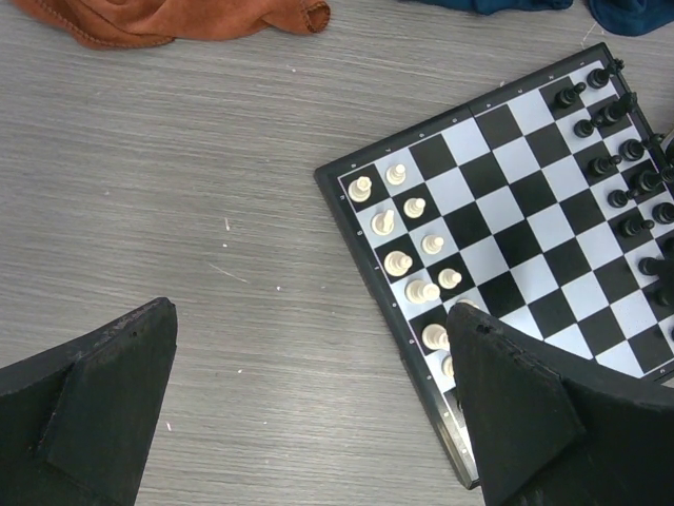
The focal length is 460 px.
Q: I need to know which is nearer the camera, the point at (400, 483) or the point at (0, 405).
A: the point at (0, 405)
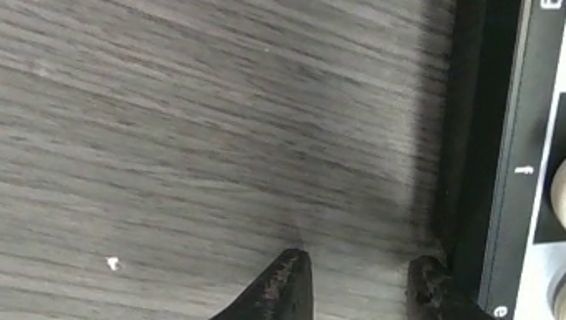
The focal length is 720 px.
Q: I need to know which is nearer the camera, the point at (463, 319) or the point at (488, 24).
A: the point at (463, 319)
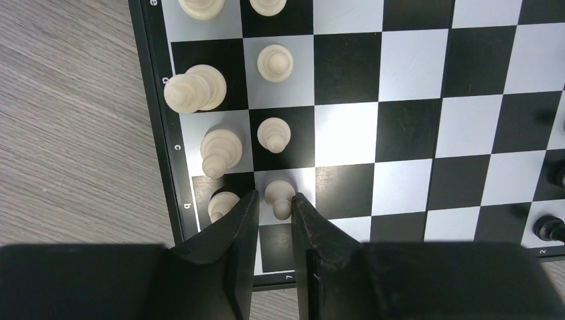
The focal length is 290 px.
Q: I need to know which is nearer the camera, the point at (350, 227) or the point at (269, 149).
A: the point at (269, 149)
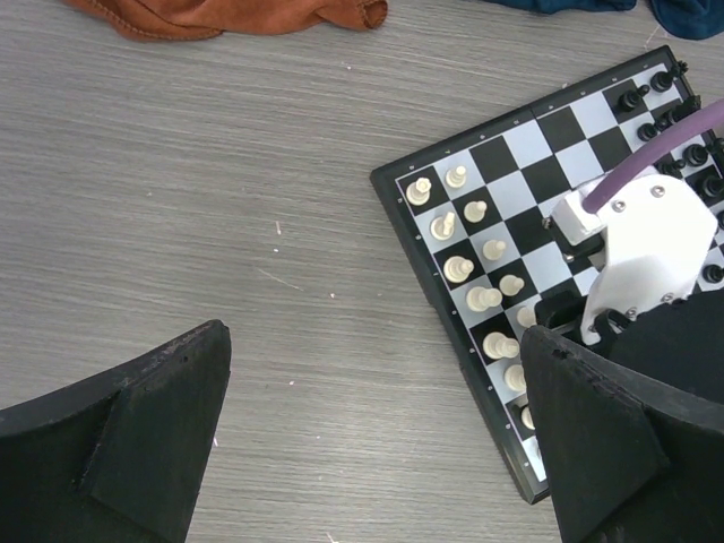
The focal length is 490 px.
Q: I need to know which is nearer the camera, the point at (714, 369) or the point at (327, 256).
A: the point at (714, 369)
